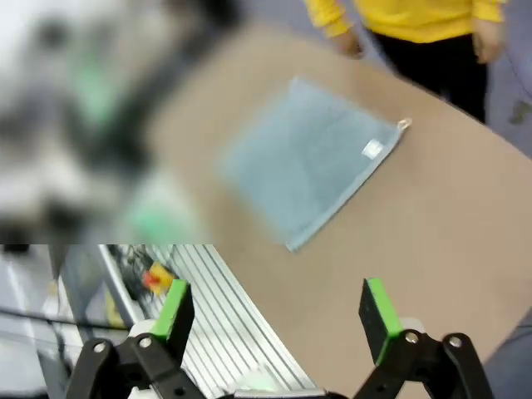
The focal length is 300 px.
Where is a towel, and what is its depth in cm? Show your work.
Position in the image: (312, 159)
Opposite edges: (254, 209), (353, 105)
Span in pixels = sqrt((353 - 254)**2 + (209 - 105)**2) = 144 px
Physical span ~ 33.3 cm
Distance = focal length * physical span / span in pixels = 300 * 33.3 / 144 = 69.4 cm
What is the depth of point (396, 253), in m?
0.509
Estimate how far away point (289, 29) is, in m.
2.176
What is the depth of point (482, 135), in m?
0.488
